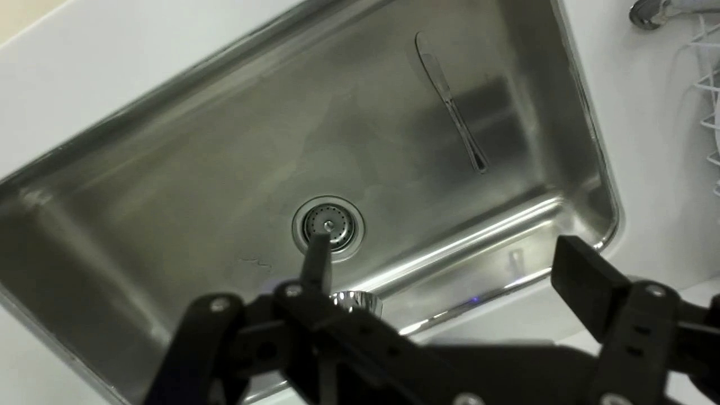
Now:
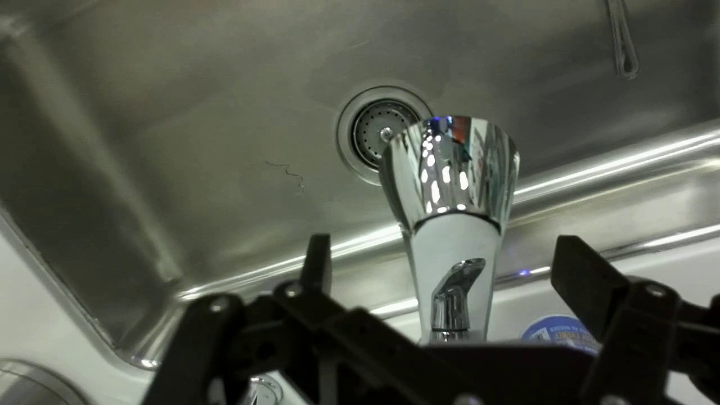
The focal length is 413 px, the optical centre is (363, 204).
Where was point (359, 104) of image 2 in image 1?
[305, 210]
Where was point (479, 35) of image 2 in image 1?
[381, 158]
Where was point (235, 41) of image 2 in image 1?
[209, 181]
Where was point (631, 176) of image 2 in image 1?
[495, 239]
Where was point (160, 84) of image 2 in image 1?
[155, 216]
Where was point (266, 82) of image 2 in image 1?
[235, 205]
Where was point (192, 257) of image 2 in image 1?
hidden
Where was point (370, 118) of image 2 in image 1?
[315, 214]
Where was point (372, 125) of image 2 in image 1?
[317, 219]
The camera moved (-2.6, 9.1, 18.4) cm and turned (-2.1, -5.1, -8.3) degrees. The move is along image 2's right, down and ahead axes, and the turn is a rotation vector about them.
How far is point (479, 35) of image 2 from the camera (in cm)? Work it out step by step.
In image 1: (381, 158)
Lens distortion: small
With the camera's turn undone = (381, 158) rotated by (2.1, 5.1, 8.3) degrees = (426, 148)
Parallax in y = 148 - 35 = 113 px
Pixels from centre = 148 - 204 = -56 px
Depth = (focal length × move down - pixels from centre × move ahead) / parallax = (413 × 9.1 - (-56) × 18.4) / 113 = (3758.3 - (-1030.4)) / 113 = 4788.7 / 113 = 42.4 cm
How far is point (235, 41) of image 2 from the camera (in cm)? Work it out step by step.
In image 1: (209, 181)
Lens distortion: small
With the camera's turn undone = (209, 181) rotated by (2.1, 5.1, 8.3) degrees = (255, 148)
Parallax in y = 148 - 41 = 107 px
Pixels from centre = 148 - 204 = -56 px
Depth = (focal length × move down - pixels from centre × move ahead) / parallax = (413 × 9.1 - (-56) × 18.4) / 107 = (3758.3 - (-1030.4)) / 107 = 4788.7 / 107 = 44.8 cm
